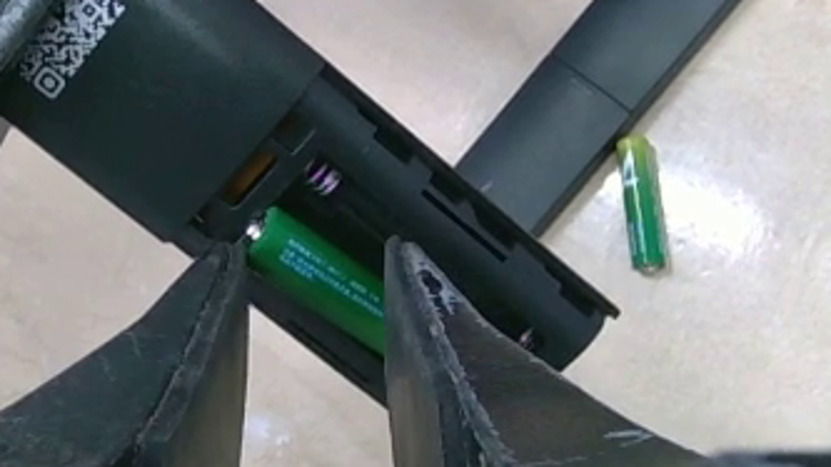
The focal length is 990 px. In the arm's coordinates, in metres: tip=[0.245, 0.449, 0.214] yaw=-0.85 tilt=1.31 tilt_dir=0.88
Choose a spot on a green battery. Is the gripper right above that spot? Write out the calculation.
Green battery: at (295, 258)
Where the gripper would land: (314, 265)
Gap right in the image ~ -0.001 m
Gap up in the image ~ -0.001 m
Image right, in the arm's axes = (cos(yaw), sin(yaw)) = (cos(-0.85), sin(-0.85)) = (0.660, -0.751)
Image up, in the arm's axes = (-sin(yaw), cos(yaw)) = (0.751, 0.660)
Move = gap right * image right + gap up * image up = -0.001 * (0.660, -0.751) + (-0.001) * (0.751, 0.660) = (-0.001, 0.000) m
Goal = tip + move = (0.245, 0.449) + (-0.001, 0.000) = (0.244, 0.449) m
Distance to move = sqrt((-0.001)**2 + 0.000**2) = 0.001 m
Lined up (within 0.02 m)? 0.001 < 0.02, so yes
